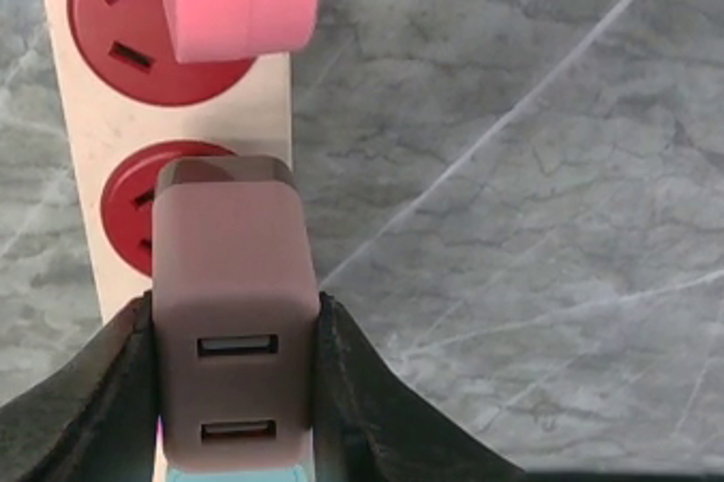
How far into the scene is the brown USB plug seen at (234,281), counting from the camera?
The camera is 13.1 centimeters from the brown USB plug seen at (234,281).
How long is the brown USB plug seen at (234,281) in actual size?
I make the brown USB plug seen at (234,281) about 5.6 centimeters.
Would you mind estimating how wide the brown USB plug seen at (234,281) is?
The brown USB plug seen at (234,281): about 2.6 centimeters.
